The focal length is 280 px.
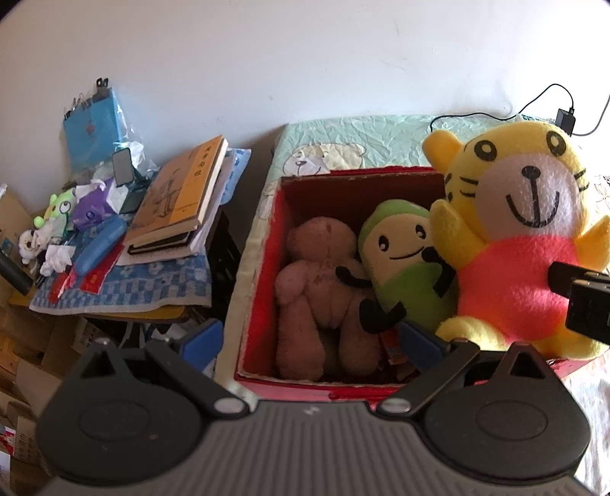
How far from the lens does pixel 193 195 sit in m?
0.434

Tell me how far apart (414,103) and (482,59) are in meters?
0.210

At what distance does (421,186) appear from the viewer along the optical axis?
0.253 meters

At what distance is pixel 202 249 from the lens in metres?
0.411

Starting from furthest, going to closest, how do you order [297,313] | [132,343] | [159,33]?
[132,343] → [159,33] → [297,313]

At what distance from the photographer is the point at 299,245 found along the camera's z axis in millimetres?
257

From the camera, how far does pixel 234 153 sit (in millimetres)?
569

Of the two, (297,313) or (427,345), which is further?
(297,313)

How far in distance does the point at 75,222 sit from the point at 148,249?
343 mm

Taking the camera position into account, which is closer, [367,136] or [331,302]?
[331,302]

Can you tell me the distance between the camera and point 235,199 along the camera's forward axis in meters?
0.815

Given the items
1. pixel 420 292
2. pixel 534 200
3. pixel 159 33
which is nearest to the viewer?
pixel 534 200

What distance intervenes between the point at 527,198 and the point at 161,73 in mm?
731

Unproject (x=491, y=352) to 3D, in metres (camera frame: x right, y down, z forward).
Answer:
(0.062, 0.035, 0.082)

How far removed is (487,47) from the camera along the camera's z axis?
0.417 metres

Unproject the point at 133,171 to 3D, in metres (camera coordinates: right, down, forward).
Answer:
(-0.421, -0.190, 0.542)

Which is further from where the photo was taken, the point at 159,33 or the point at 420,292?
the point at 159,33

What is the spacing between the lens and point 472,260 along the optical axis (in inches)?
6.27

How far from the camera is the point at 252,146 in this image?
0.681 metres

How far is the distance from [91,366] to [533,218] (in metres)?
0.217

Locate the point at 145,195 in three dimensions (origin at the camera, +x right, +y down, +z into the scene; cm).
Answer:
(-35.9, -12.2, 51.7)

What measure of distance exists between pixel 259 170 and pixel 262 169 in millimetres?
11

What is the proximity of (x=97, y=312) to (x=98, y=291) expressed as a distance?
0.135ft
